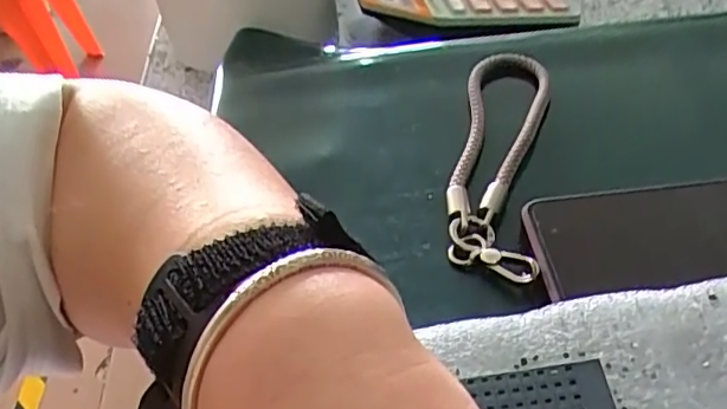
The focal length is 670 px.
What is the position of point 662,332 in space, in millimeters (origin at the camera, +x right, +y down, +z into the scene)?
(108, 46, 240)

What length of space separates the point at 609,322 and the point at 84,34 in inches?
68.39

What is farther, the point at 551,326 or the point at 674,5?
the point at 674,5

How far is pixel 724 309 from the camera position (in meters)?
0.241

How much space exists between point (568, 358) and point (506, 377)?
2.4cm

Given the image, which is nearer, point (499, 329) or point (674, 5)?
point (499, 329)

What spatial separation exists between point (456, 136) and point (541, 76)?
76 mm

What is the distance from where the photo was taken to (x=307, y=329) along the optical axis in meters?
0.147

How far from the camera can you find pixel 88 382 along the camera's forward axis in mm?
1118

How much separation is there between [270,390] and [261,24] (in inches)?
14.85

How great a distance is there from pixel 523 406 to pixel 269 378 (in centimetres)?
11.5

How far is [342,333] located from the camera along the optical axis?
0.147m

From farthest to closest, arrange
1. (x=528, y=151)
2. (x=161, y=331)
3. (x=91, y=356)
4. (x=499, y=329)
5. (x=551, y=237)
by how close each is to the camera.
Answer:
1. (x=91, y=356)
2. (x=528, y=151)
3. (x=551, y=237)
4. (x=499, y=329)
5. (x=161, y=331)

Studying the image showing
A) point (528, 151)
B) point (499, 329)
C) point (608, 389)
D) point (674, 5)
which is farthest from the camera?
point (674, 5)

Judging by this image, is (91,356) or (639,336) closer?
(639,336)

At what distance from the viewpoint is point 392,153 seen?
351 millimetres

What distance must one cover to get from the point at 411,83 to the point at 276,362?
0.904 ft

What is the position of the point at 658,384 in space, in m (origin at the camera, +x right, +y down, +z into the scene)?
(0.100, 0.061, 0.225)

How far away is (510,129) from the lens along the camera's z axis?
34.4 cm

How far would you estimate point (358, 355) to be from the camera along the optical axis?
0.473ft

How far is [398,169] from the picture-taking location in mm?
339

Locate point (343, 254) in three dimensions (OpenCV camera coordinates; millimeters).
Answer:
(-5, 13, 170)

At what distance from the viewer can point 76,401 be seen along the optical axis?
1104 millimetres
